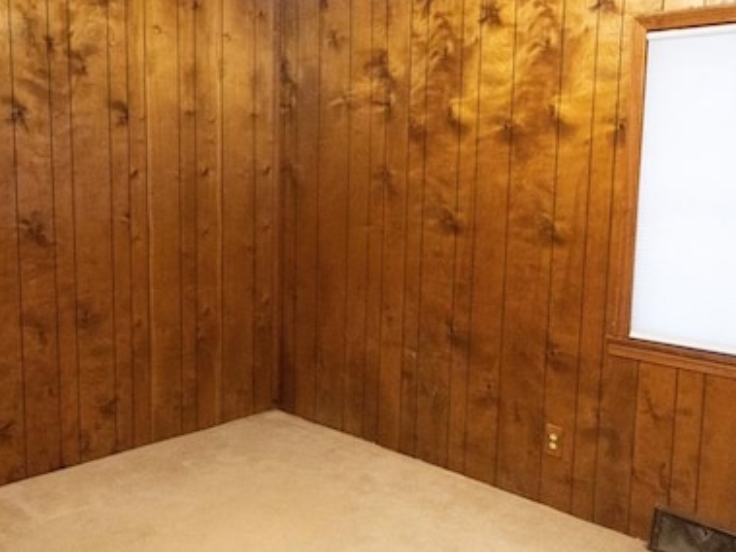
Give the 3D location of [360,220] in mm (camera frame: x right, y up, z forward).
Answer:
(-45, 287, 4043)

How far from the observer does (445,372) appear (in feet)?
12.4

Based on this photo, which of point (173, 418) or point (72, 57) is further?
point (173, 418)

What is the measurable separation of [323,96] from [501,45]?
1.08 meters

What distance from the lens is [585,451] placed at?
3.34m

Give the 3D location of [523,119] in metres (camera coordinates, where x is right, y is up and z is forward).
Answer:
(0.65, 0.66, 3.35)

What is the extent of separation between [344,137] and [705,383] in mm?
2038

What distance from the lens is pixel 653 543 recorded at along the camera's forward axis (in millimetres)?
3114

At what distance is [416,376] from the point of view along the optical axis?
12.8 ft

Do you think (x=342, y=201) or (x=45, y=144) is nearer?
(x=45, y=144)

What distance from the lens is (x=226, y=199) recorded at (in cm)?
419

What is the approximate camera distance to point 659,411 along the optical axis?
10.3 ft

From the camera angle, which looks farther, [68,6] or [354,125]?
[354,125]

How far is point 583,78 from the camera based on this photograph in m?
3.17

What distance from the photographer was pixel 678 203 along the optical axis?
9.84ft

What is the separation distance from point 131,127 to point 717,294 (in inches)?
104

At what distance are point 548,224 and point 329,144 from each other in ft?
4.36

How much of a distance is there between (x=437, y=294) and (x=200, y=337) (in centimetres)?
132

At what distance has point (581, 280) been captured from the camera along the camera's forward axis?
3.27 metres

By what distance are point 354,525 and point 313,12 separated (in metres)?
2.57

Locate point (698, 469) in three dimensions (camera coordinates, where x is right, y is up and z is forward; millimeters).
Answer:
(1213, -713, 3057)
